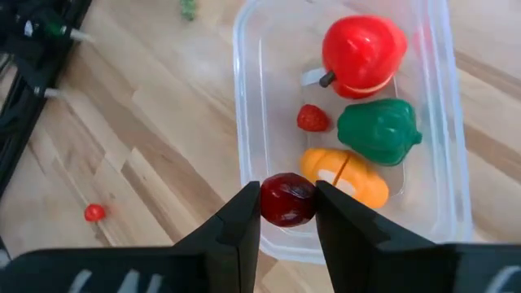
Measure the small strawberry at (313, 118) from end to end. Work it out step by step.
True span: about 2.7 cm
Opposite edges: (297, 118), (329, 118)
Apparent span = 329 - 297 = 32 px
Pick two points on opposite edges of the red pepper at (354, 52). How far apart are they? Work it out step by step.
True span: about 5.7 cm
Opposite edges: (321, 52), (404, 52)
Apparent span = 404 - 321 = 83 px
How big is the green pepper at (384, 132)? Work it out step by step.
True span: about 5.2 cm
Opposite edges: (340, 142), (416, 126)
Apparent span = sqrt((416 - 340)^2 + (142 - 126)^2) = 78 px
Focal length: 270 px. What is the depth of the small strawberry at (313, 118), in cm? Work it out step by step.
Depth = focal length * true span / apparent span = 270 * 2.7 / 32 = 22.8 cm
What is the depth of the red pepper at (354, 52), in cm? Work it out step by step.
Depth = focal length * true span / apparent span = 270 * 5.7 / 83 = 18.5 cm
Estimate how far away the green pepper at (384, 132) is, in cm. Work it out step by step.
Depth = focal length * true span / apparent span = 270 * 5.2 / 78 = 18.0 cm
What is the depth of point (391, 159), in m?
0.182
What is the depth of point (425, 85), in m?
0.205
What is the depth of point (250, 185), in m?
0.100
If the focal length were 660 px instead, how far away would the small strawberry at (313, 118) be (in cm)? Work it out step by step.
Depth = focal length * true span / apparent span = 660 * 2.7 / 32 = 55.7 cm
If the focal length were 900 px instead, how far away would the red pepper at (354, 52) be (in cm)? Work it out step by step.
Depth = focal length * true span / apparent span = 900 * 5.7 / 83 = 61.8 cm
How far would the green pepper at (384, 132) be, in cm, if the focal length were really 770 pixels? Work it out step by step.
Depth = focal length * true span / apparent span = 770 * 5.2 / 78 = 51.3 cm
